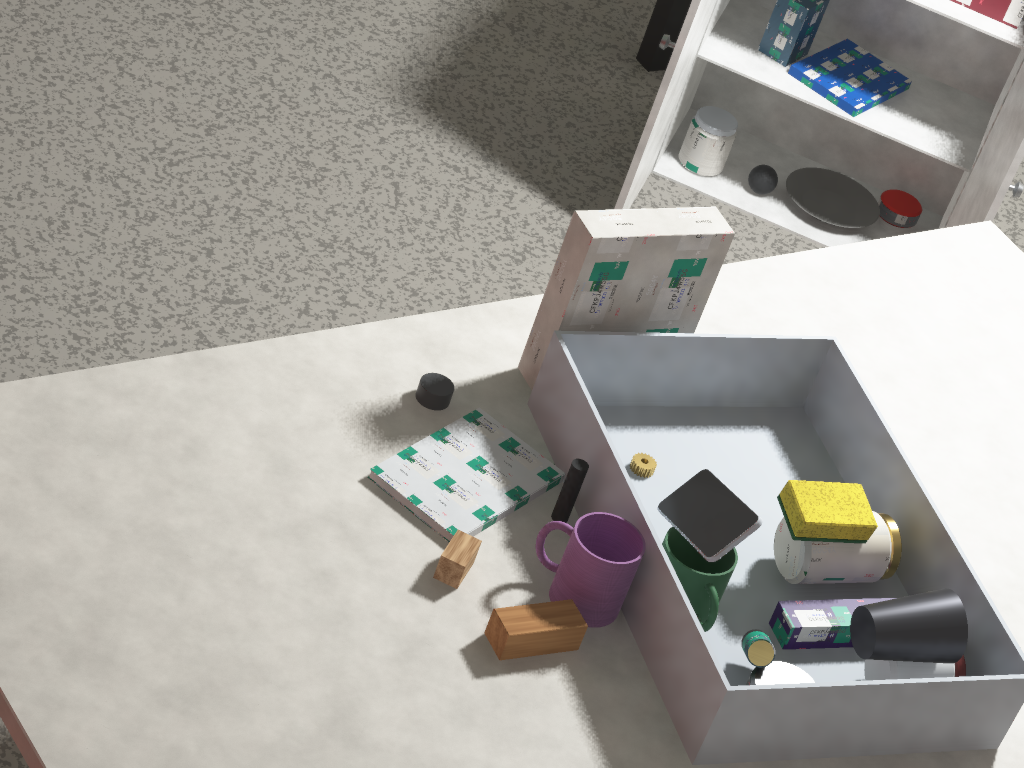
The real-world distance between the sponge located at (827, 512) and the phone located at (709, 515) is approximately 0.17 meters.
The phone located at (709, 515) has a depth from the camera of 3.04 meters.
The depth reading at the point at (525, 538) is 3.13 meters.
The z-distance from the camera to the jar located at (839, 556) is 3.16 meters.
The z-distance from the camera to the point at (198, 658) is 2.83 meters.
